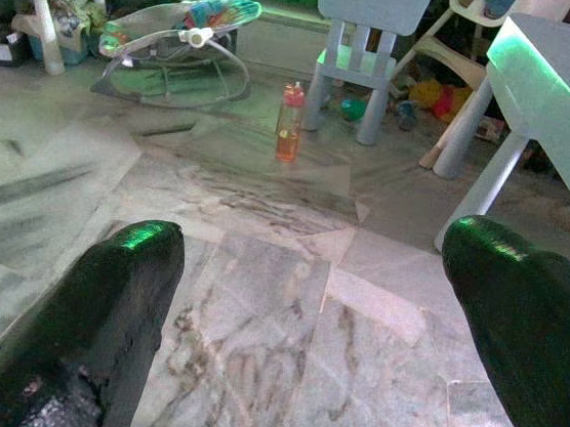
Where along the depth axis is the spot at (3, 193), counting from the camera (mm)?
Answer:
Approx. 1165 millimetres.
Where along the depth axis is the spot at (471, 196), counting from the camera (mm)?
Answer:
Approx. 1147 millimetres.
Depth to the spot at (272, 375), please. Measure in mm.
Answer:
Approx. 887 millimetres.
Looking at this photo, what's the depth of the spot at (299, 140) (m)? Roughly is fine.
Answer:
Approx. 1.61 metres.
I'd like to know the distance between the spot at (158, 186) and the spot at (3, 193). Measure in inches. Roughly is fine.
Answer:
Approx. 16 inches.
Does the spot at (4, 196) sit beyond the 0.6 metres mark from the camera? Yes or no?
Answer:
Yes.
